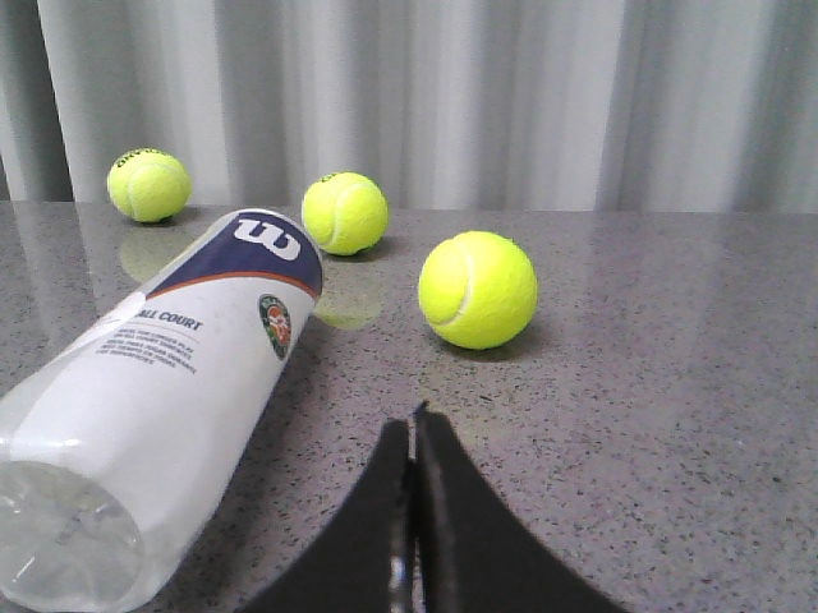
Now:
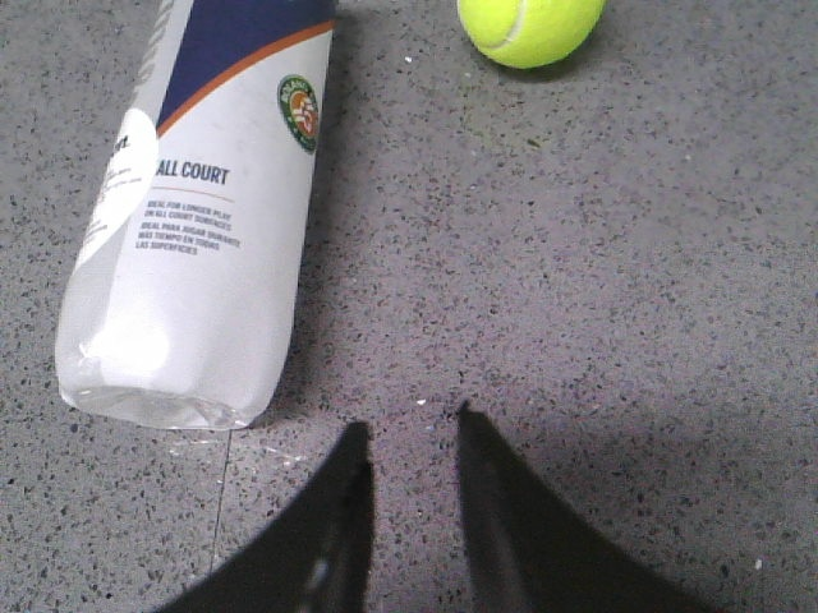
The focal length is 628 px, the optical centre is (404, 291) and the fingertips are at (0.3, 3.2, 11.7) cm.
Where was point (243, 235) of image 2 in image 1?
[200, 366]
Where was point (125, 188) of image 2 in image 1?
[103, 326]
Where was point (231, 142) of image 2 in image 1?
[210, 310]
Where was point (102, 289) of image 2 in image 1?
[49, 378]
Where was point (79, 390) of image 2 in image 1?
out of view
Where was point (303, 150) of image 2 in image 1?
[272, 347]
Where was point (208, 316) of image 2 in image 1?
[145, 408]
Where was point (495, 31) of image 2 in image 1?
[447, 305]
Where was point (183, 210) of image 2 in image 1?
[151, 336]
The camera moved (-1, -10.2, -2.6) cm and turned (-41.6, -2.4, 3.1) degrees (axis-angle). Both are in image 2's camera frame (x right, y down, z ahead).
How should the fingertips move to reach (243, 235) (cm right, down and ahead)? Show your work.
Match in image 1: (200, 366)
Lens distortion: small
Corrected for the turn = (200, 366) rotated by (41.6, 2.4, -3.1) degrees = (183, -128)
Parallax in y = -128 - 235 = -363 px
Pixels from centre = -128 - 291 = -419 px
Depth = (focal length * move down - pixels from centre * move ahead) / parallax = (628 * (-10.2) - (-419) * (-2.6)) / (-363) = (-6405.6 - 1089.4) / (-363) = -7495 / (-363) = 20.6 cm
Right of the camera = (x - centre x) * depth / focal length = (243 - 404) * 20.6 / 628 = -5.3 cm
Down from the camera = (y - centre y) * depth / focal length = (235 - 291) * 20.6 / 628 = -1.8 cm
From the fingertips = (right, down, depth) - fingertips = (-5.3, -1.8, 20.6) - (0.3, 3.2, 11.7) = (-5.6, -5.0, 8.9) cm
Between the fingers? no
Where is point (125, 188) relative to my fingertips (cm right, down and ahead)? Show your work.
Match in image 1: (103, 326)
Lens distortion: small
Corrected for the turn = (103, 326) rotated by (41.6, 2.4, -3.1) degrees = (52, -178)
Parallax in y = -178 - 188 = -366 px
Pixels from centre = -178 - 291 = -469 px
Depth = (focal length * move down - pixels from centre * move ahead) / parallax = (628 * (-10.2) - (-469) * (-2.6)) / (-366) = (-6405.6 - 1219.4) / (-366) = -7625 / (-366) = 20.8 cm
Right of the camera = (x - centre x) * depth / focal length = (125 - 404) * 20.8 / 628 = -9.2 cm
Down from the camera = (y - centre y) * depth / focal length = (188 - 291) * 20.8 / 628 = -3.4 cm
From the fingertips = (right, down, depth) - fingertips = (-9.2, -3.4, 20.8) - (0.3, 3.2, 11.7) = (-9.5, -6.6, 9.1) cm
Between the fingers? no
